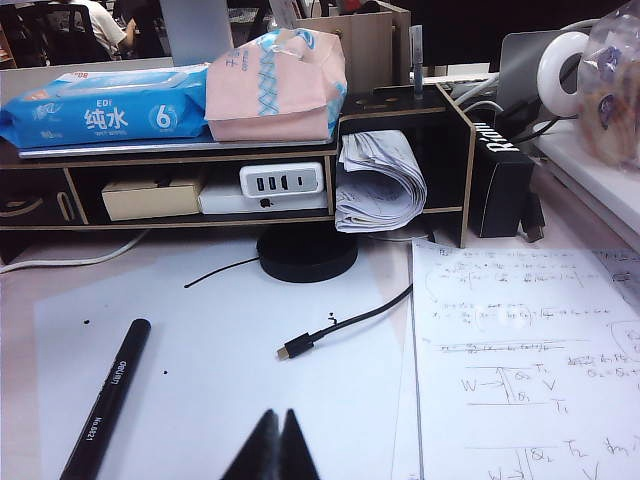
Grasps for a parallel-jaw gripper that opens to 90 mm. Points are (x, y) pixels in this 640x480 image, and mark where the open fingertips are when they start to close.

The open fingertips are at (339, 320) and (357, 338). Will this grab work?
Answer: Yes

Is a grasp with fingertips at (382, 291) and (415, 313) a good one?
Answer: No

